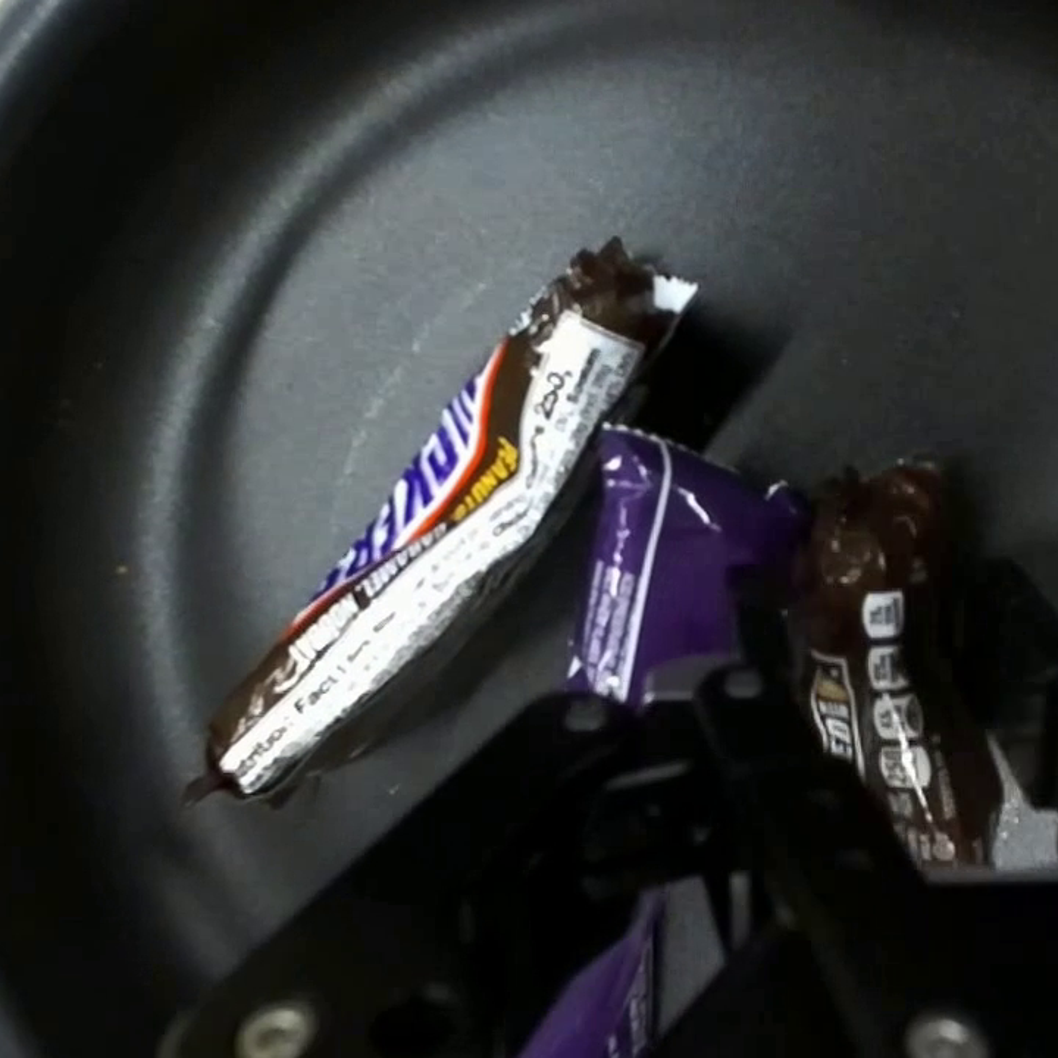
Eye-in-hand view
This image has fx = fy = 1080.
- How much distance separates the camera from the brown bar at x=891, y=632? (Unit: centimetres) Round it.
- 17cm
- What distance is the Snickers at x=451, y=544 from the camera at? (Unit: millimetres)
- 190mm
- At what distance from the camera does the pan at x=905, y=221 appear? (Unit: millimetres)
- 196mm
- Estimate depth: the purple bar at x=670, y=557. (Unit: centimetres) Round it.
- 17cm
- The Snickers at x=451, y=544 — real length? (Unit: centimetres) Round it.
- 12cm
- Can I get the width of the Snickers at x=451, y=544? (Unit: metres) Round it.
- 0.03m
